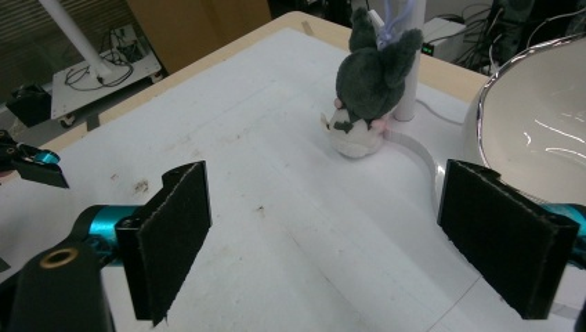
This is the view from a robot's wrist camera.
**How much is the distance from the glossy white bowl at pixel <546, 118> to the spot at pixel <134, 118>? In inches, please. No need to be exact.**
Approximately 19 in

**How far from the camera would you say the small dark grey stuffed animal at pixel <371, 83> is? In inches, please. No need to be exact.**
Approximately 10 in

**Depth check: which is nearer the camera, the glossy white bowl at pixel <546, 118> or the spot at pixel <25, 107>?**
The glossy white bowl at pixel <546, 118>

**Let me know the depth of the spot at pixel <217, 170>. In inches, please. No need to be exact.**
Approximately 13 in

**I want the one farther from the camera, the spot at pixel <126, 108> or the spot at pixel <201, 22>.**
The spot at pixel <201, 22>

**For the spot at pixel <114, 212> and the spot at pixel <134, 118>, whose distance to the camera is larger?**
The spot at pixel <134, 118>

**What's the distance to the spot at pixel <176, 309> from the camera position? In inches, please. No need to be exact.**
Approximately 10 in

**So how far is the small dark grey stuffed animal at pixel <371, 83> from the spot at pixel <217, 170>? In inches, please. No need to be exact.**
Approximately 7 in

